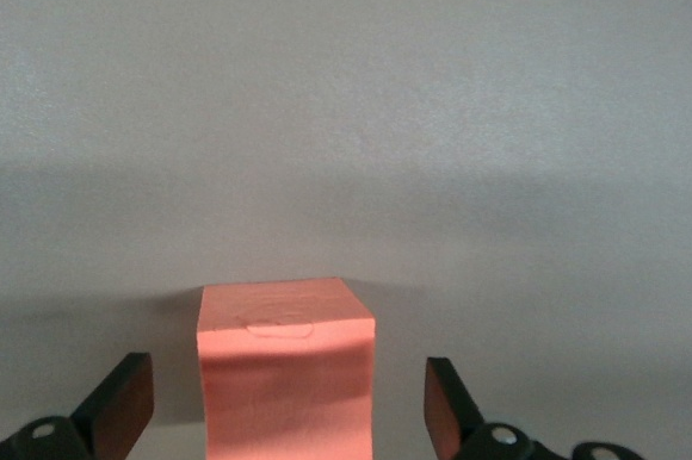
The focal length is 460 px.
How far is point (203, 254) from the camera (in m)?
0.202
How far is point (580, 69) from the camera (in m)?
0.222
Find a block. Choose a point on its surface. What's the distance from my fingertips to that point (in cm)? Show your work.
Where the fingertips would meet: at (289, 383), depth ≈ 16.4 cm
Block: at (284, 346), depth ≈ 15.3 cm
Ahead = object depth - fingertip depth = 15.3 - 16.4 = -1.1 cm
Right of the fingertips ≈ -0.1 cm
Down from the fingertips ≈ -1.7 cm
Straight-line distance = √(ahead² + right² + down²) = √((-1.1)² + (-0.1)² + (-1.7)²) = 2.0 cm
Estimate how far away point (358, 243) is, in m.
0.213
